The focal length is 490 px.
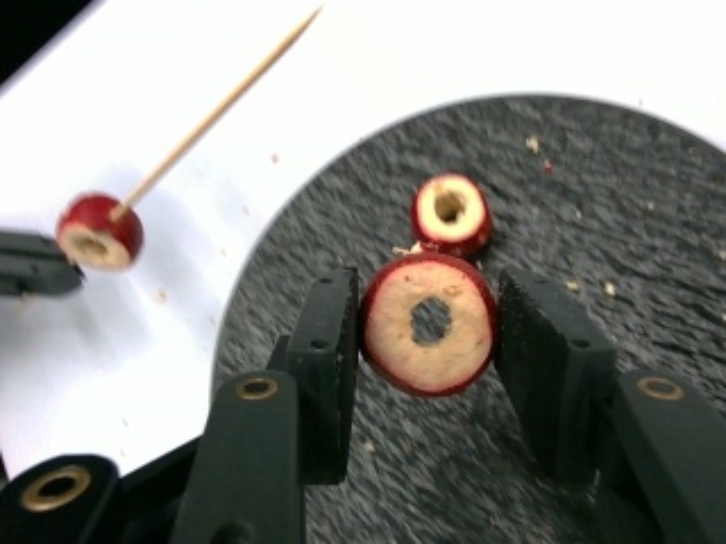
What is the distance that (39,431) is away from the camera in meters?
0.255

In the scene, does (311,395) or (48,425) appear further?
(48,425)

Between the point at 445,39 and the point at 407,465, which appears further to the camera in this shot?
the point at 445,39

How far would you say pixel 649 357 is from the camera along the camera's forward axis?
0.498 feet

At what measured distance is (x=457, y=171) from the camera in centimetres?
19.8

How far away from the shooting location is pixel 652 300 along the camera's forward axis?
6.15 inches

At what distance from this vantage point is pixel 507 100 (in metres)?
0.192

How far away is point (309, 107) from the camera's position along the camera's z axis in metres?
0.265

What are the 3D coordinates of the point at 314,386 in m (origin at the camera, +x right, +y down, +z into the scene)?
(-0.007, 0.017, 0.072)

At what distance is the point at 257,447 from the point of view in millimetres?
57

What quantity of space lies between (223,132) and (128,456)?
0.175 m

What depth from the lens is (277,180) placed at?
0.255m

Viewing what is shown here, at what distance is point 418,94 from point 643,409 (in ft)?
0.683

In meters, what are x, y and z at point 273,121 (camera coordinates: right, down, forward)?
(-0.049, -0.082, 0.272)

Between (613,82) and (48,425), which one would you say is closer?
(613,82)

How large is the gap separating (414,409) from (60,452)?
18.2cm

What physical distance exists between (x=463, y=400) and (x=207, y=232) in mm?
160

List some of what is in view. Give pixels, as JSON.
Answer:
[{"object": "round red-skinned slice", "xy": [429, 323]}]
